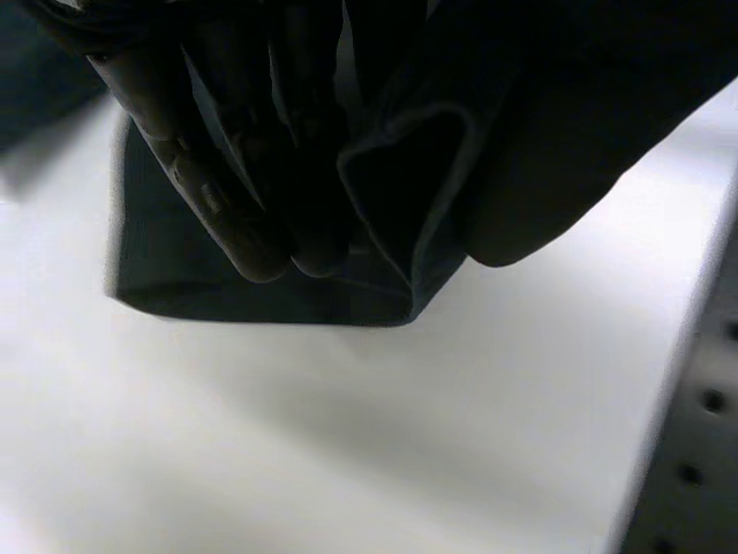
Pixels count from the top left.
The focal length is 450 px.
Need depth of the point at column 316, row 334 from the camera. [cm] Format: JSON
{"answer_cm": 21.9}

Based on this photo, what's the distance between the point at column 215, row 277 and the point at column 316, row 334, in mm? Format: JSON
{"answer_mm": 60}

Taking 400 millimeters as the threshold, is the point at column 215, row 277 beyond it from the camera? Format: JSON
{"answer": false}

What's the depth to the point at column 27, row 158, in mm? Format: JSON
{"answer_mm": 279}

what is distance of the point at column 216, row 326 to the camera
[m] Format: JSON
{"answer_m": 0.227}

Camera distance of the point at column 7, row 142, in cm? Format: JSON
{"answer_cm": 27.6}

